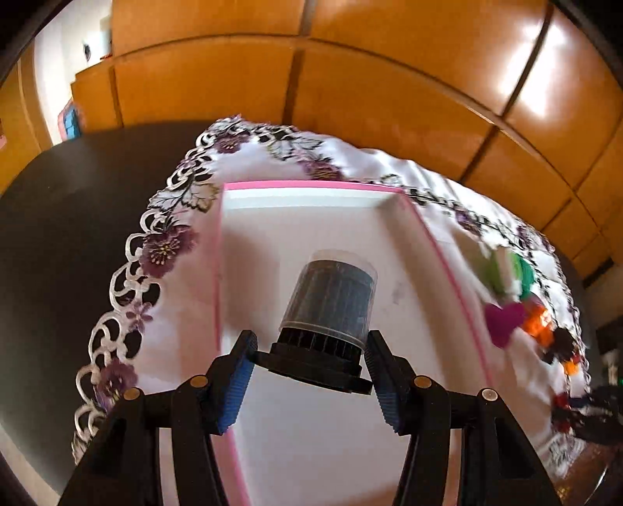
The camera is separated from the surface at (380, 249) by 22.2 cm.
Looking through the camera, the surface at (488, 385) is about 13.7 cm away.
From the viewpoint of this photo, the surface at (329, 280) is 11.8 cm away.
Between the surface at (329, 280) and the surface at (417, 345), the distance is 11.4 cm.
Straight-line distance, the surface at (215, 192) to the surface at (390, 382): 23.6 cm.
